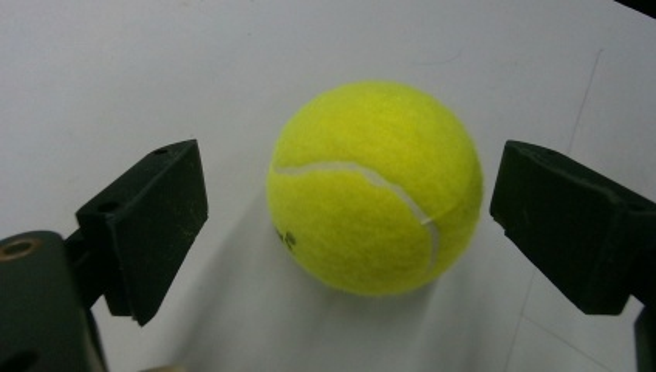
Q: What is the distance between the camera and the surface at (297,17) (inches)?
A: Approximately 7.4 inches
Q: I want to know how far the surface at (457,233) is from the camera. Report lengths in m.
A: Approximately 0.086 metres
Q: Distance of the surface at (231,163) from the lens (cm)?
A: Approximately 14.2 centimetres
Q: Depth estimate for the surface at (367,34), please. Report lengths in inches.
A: Approximately 7.4 inches
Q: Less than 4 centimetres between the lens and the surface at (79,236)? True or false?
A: False
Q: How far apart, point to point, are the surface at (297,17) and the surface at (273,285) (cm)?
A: Approximately 14.5 centimetres
